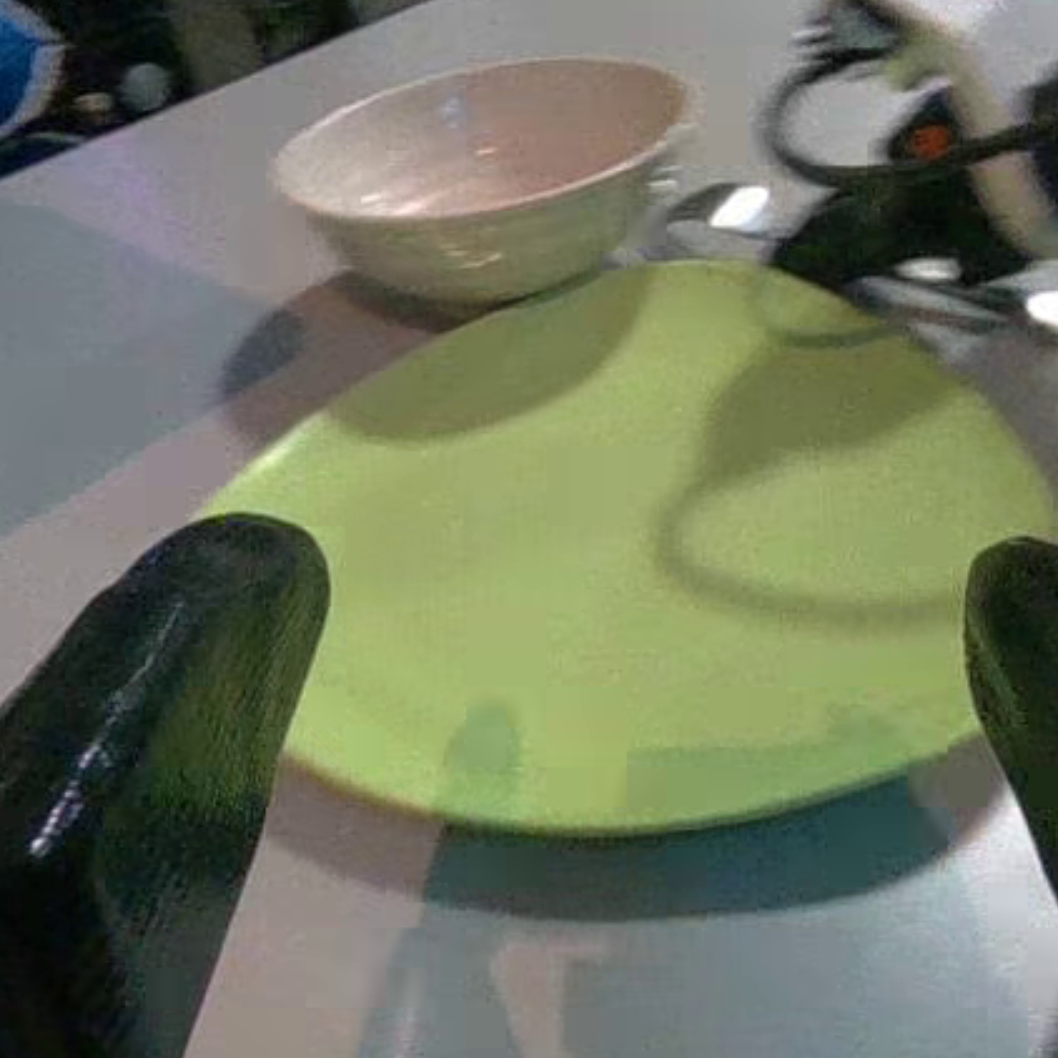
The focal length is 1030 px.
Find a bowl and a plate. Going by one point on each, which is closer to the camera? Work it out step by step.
Bowl: at (472, 186), depth ≈ 43.8 cm
Plate: at (650, 530), depth ≈ 27.8 cm
Comparison: 27.8 < 43.8
Closer: plate
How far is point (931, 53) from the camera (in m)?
0.285
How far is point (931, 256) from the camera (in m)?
0.328
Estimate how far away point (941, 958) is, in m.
0.183
